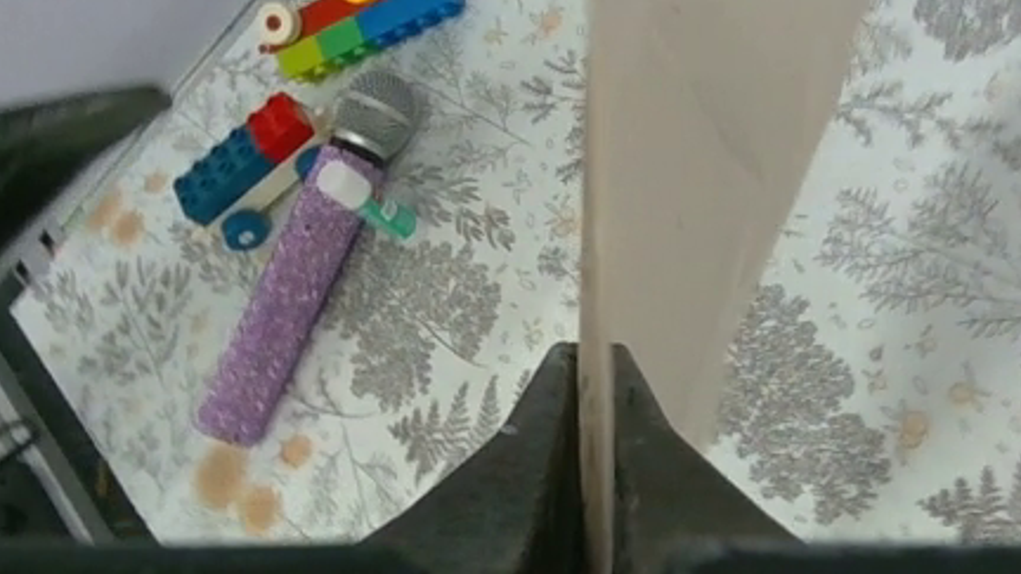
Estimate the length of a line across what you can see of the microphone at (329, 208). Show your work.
Real size ≈ 23.4 cm
Edges: (218, 437), (394, 76)
Apparent size = √((394 − 218)² + (437 − 76)²) = 402 px
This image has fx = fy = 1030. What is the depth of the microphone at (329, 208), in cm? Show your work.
Depth = focal length × real size / apparent size = 1030 × 23.4 / 402 = 60.0 cm
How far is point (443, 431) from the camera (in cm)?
55.5
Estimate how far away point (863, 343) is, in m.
0.48
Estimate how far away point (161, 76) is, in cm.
84.2
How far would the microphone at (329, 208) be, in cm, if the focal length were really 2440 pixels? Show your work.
Depth = focal length × real size / apparent size = 2440 × 23.4 / 402 = 142.0 cm
